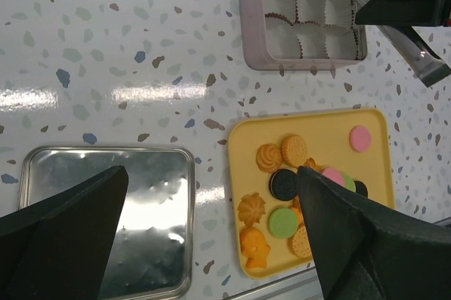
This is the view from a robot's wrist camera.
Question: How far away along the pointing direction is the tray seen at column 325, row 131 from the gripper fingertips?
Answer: 0.221 m.

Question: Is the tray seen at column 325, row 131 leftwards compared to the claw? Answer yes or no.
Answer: No.

